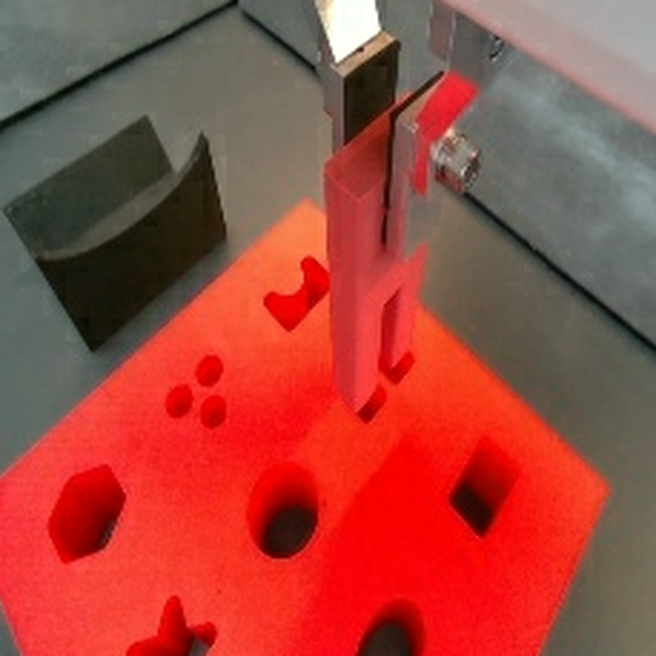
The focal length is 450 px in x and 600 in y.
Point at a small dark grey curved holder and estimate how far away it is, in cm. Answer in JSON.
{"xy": [110, 262], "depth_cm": 29.4}
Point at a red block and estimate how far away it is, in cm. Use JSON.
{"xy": [216, 491], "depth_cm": 22.2}
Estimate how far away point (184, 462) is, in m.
0.228
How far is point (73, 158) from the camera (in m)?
0.406
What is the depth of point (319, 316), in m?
0.272
